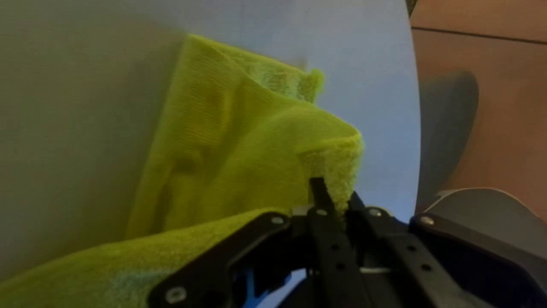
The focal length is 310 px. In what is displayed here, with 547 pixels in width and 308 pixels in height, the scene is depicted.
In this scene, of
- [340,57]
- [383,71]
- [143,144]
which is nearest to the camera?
[143,144]

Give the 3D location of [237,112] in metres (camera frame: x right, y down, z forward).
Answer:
(-0.021, -0.024, 0.177)

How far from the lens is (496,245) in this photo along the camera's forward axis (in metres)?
0.11

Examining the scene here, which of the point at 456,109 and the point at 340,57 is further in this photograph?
the point at 456,109

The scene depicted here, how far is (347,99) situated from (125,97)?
0.18 meters

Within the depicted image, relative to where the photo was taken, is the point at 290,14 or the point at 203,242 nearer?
the point at 203,242

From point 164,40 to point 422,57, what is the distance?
4.725 feet

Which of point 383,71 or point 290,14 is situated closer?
point 290,14

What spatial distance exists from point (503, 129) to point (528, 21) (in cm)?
40.5

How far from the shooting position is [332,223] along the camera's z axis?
0.12 metres

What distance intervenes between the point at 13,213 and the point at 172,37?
0.11 metres

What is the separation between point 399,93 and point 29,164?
297 millimetres

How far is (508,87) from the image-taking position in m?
1.14

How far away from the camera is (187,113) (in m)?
0.17

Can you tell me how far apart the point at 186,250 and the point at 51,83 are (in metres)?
0.09

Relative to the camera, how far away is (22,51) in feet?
0.41

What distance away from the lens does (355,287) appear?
0.260 ft

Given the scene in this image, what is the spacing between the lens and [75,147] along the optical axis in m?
0.15

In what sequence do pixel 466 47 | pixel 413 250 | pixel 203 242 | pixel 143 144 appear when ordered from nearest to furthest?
pixel 413 250, pixel 203 242, pixel 143 144, pixel 466 47

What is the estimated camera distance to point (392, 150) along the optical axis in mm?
355

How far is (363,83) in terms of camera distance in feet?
0.89

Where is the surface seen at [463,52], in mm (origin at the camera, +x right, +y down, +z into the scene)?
(755, -413, 1259)

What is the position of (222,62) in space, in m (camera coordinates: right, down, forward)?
(-0.028, -0.050, 0.170)
